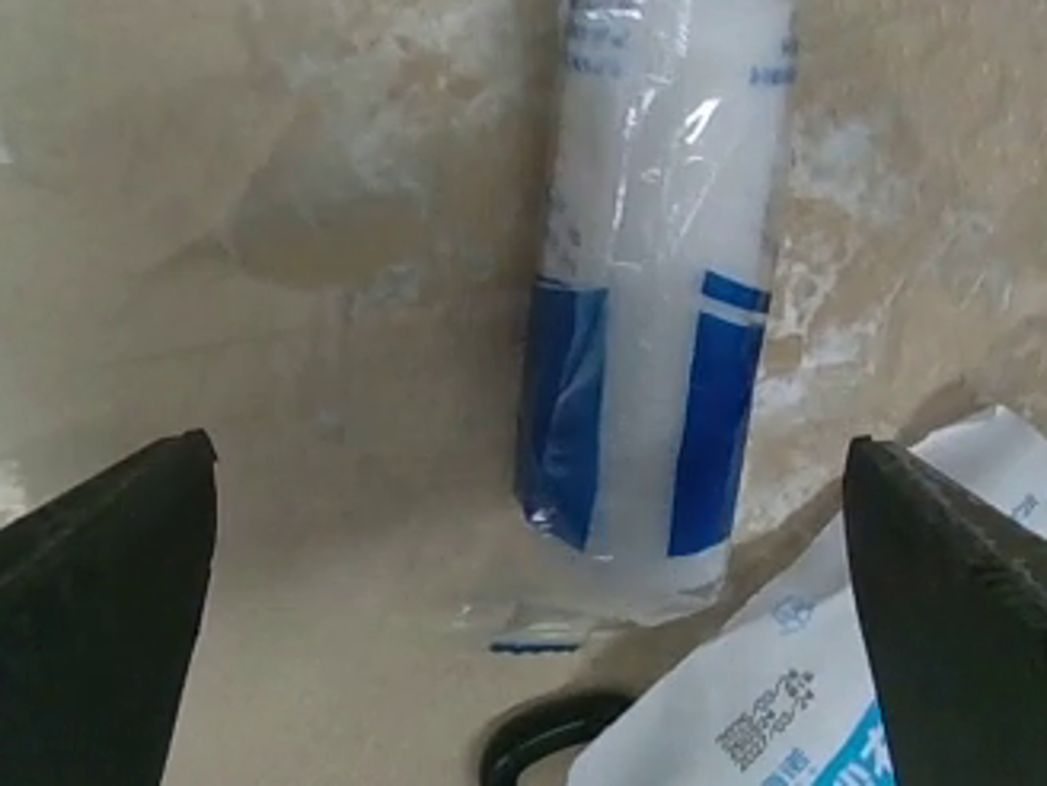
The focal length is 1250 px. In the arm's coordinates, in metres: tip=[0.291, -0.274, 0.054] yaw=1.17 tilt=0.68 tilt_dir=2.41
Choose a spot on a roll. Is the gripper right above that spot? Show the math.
Roll: pixel (655, 298)
Where the gripper would land: (469, 372)
Offset right in the picture ≈ 0.020 m
Offset up in the picture ≈ 0.017 m
Picture right, in the arm's axes = (cos(yaw), sin(yaw)) = (cos(1.17), sin(1.17)) = (0.390, 0.921)
Picture up, in the arm's axes = (-sin(yaw), cos(yaw)) = (-0.921, 0.390)
Move = offset right × picture right + offset up × picture up = 0.020 × (0.390, 0.921) + 0.017 × (-0.921, 0.390) = (-0.008, 0.025) m
Goal = tip + move = (0.291, -0.274) + (-0.008, 0.025) = (0.283, -0.249) m
Distance to move = √((-0.008)² + 0.025²) = 0.026 m
Lined up (within 0.02 m)? 0.026 ≥ 0.02, so no
